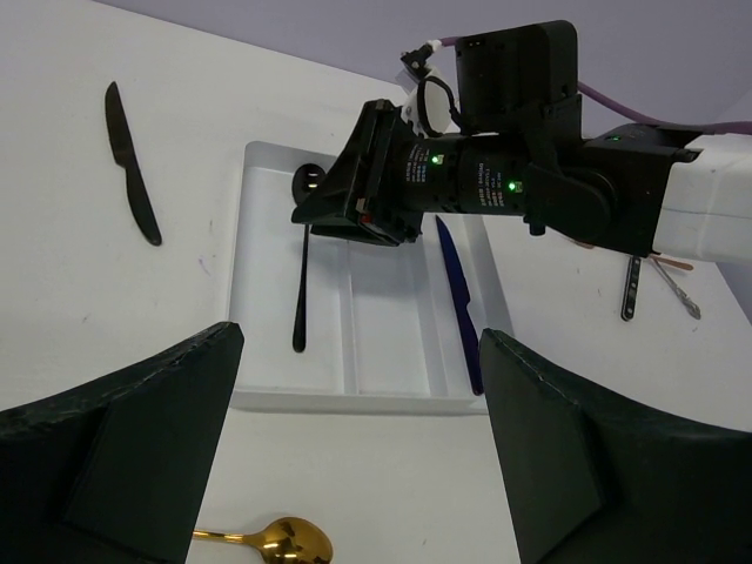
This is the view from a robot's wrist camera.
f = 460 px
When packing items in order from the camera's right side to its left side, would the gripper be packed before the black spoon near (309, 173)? yes
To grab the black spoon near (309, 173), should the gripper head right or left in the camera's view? left
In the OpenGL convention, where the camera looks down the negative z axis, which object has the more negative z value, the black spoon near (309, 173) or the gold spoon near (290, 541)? the black spoon
